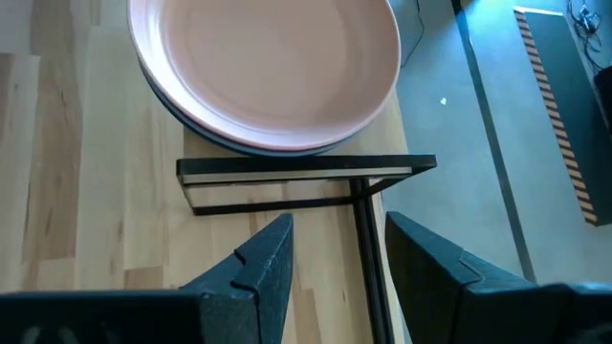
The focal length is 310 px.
Horizontally, the pink plate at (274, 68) is offset from the gripper to the left.
Only counting the approach direction, the pink plate is forward of the fingertip plane by 164 millimetres.
